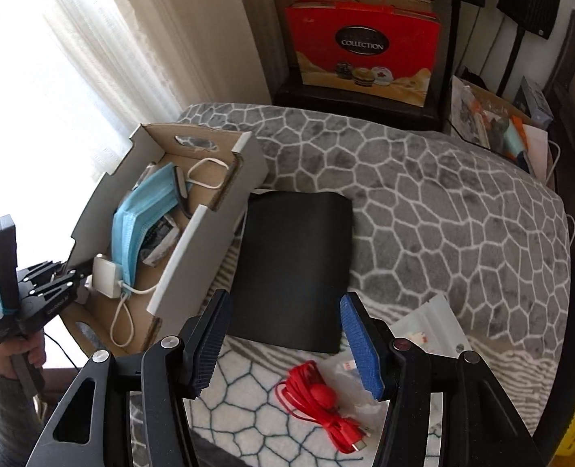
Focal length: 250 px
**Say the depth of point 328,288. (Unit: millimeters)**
about 201 millimeters

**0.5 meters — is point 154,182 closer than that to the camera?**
yes

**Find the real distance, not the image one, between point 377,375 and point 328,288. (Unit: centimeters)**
about 13.5 centimeters

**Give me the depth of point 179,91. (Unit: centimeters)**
about 33.8 centimeters

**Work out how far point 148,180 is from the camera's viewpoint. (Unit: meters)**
about 0.257 meters

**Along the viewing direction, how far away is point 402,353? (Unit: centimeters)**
about 7.0 centimeters

